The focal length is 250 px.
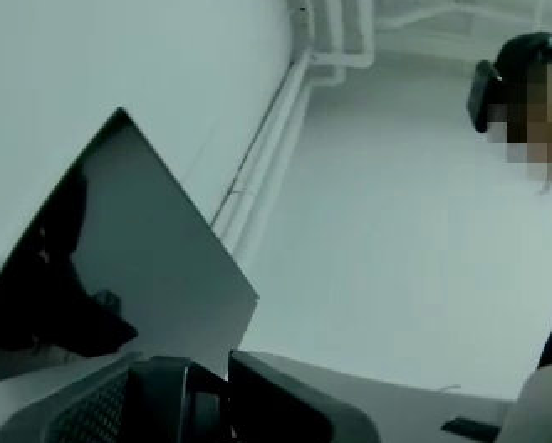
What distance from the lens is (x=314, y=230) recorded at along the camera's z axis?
122.4 cm

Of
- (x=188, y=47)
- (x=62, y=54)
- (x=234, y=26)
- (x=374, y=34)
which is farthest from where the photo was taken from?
(x=374, y=34)

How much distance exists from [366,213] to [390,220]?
0.371 feet

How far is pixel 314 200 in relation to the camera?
1306 millimetres

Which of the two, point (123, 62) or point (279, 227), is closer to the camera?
point (123, 62)

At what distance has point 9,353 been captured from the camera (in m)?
0.119

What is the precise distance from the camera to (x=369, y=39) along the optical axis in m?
1.423

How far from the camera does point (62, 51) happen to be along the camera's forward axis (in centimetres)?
27.2

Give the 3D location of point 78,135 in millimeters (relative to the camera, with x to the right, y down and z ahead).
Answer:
(-333, -160, 338)

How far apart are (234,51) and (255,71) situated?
0.214 m

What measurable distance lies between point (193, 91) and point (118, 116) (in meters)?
0.519

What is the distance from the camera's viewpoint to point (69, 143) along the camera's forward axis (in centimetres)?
32.5

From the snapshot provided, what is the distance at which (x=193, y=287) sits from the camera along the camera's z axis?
384mm

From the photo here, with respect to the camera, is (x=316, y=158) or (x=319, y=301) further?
(x=316, y=158)

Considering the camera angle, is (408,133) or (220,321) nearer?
(220,321)

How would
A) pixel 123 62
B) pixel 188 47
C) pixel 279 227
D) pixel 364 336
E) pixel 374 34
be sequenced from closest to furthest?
pixel 123 62 → pixel 188 47 → pixel 364 336 → pixel 279 227 → pixel 374 34

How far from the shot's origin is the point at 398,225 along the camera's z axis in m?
1.218

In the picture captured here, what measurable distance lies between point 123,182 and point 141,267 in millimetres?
107

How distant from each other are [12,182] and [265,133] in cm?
99.5

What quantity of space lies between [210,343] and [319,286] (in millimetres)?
689

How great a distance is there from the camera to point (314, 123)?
5.225 feet

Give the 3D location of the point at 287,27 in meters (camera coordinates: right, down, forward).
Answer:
(0.142, -1.137, 1.352)

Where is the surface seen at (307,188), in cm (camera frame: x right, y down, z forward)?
(16.5, -16.6, 134.5)
